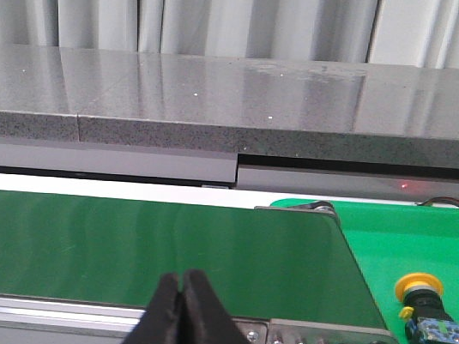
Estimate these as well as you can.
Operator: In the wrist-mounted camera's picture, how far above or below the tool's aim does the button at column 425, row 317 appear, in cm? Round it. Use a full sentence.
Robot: Measured in the wrist cam image, the button at column 425, row 317's vertical distance from the end effector's aim line is 13 cm down.
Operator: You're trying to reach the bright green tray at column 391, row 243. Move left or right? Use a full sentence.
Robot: In this image, the bright green tray at column 391, row 243 sits on the gripper's right.
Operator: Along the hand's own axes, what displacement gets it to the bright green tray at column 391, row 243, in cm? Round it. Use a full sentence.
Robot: It's 22 cm right, 14 cm down and 30 cm forward in the gripper's frame.
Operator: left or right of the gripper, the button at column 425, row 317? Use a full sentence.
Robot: Relative to the gripper, the button at column 425, row 317 is on the right.
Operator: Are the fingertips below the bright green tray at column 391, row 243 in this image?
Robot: Yes.
